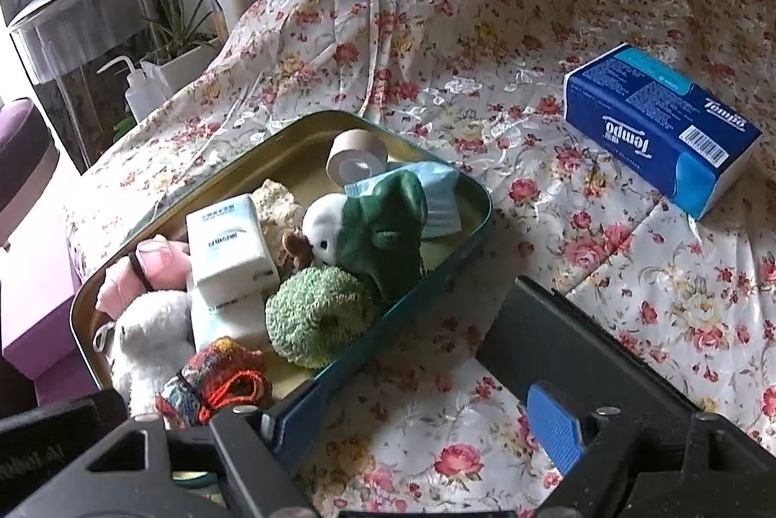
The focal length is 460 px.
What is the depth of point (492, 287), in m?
0.32
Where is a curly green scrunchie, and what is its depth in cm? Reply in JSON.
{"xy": [321, 308], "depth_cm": 23.9}
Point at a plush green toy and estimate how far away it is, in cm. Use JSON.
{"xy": [368, 234], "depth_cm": 26.5}
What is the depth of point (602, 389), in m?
0.22
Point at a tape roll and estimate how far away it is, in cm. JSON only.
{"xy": [358, 155], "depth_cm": 34.2}
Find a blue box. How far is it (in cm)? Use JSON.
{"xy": [669, 130], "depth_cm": 29.9}
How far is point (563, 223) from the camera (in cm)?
34.1
